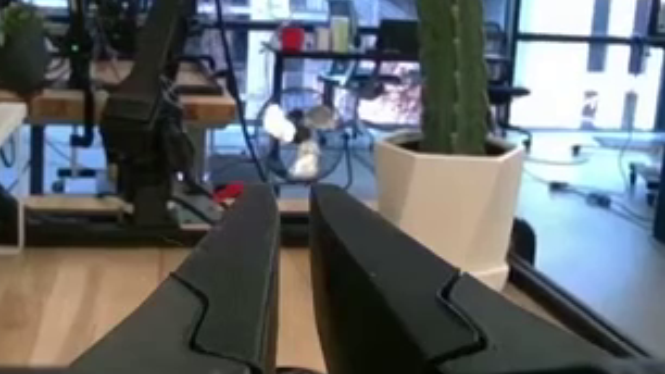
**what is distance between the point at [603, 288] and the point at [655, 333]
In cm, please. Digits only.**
37.6

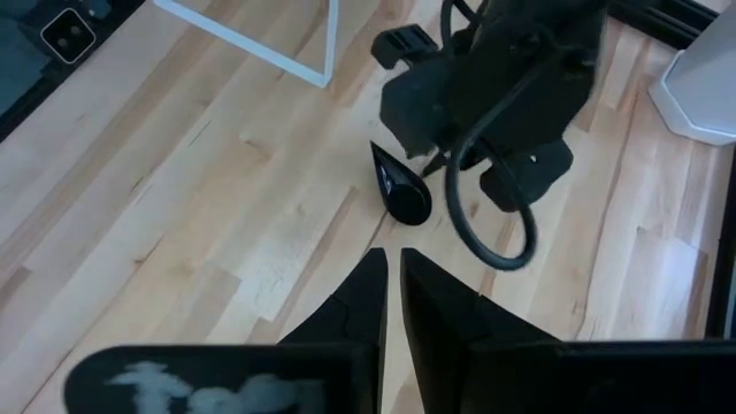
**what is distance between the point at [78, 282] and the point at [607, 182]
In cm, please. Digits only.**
55.8

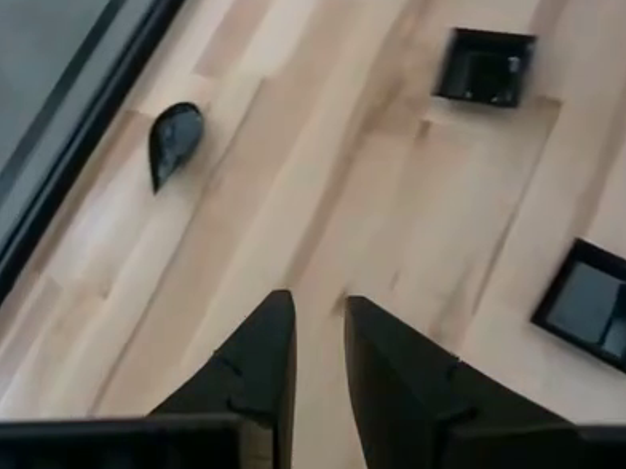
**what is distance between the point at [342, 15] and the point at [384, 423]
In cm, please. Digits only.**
42.9

